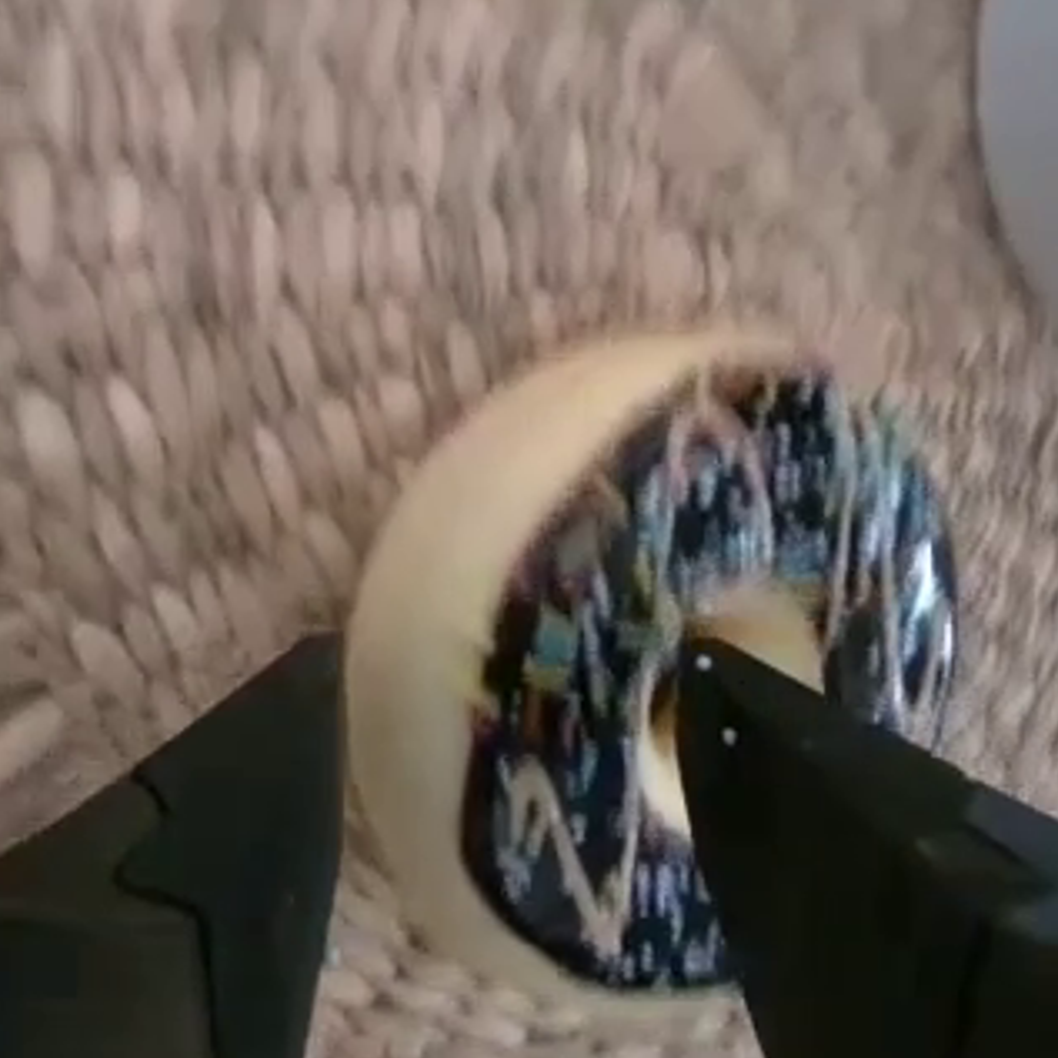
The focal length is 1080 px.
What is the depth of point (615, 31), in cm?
13.8
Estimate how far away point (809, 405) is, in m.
0.120
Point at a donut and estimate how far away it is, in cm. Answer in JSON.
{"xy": [669, 495], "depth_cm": 11.2}
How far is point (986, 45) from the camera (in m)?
0.166
